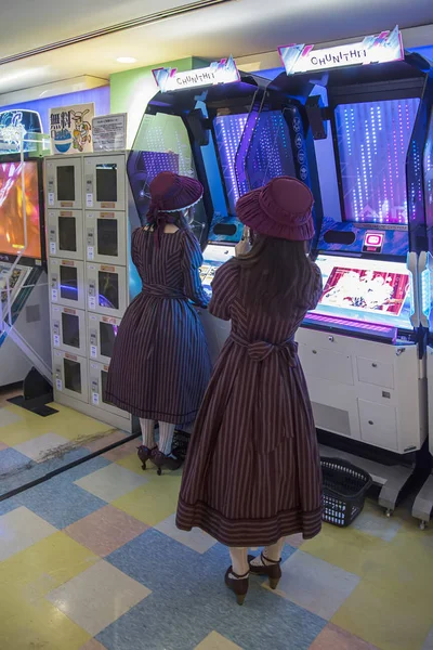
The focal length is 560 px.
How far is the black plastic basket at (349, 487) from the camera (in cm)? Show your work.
Opposite edges: (344, 459), (344, 527)
True span ≈ 36.9 cm
Apparent span = 527 - 459 = 68 px
Distance from the camera = focal length · true span / apparent span = 560 · 36.9 / 68 = 303.9 cm
